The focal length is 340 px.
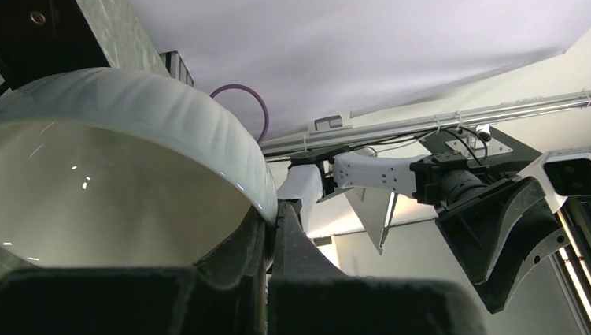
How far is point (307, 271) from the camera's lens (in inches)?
3.01

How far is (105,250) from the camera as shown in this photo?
0.167 meters

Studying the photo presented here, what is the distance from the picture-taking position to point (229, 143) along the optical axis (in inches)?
4.32

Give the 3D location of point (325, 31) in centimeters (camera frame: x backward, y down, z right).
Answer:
(-54.8, -21.8, 4.8)

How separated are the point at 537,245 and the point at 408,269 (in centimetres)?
244.4

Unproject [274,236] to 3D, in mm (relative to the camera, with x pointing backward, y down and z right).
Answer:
(-110, 22, -7)

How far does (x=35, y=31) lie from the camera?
14.4 centimetres

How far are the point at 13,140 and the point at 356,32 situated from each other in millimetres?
535

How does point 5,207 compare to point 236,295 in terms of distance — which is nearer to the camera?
point 236,295

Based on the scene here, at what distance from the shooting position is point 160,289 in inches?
1.29

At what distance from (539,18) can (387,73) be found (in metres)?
0.313

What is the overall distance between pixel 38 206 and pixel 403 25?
1.924 ft

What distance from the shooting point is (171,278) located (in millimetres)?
34

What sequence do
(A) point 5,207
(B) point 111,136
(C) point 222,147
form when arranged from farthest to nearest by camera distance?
(B) point 111,136, (A) point 5,207, (C) point 222,147

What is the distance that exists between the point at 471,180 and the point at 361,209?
505mm

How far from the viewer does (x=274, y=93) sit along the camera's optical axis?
0.659 metres

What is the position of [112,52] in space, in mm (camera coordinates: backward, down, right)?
(-318, -109, -174)

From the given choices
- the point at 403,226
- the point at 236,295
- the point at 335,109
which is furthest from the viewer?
the point at 403,226

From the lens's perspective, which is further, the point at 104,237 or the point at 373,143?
the point at 373,143

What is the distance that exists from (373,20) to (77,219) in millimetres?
527

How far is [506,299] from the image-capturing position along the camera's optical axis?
29.5 cm

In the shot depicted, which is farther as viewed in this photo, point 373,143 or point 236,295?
point 373,143

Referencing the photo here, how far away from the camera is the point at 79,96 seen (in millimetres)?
95
